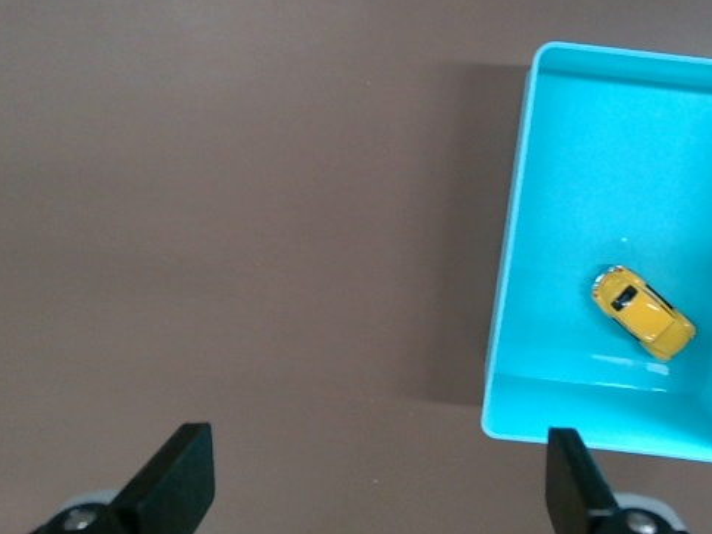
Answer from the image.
Which way, and how far, should the hand shift sideways to be centered on the car (mm)? Positive means right. -> 215
find the forward offset of the car from the fingertips along the tool axis
Give it in mm. -> 351
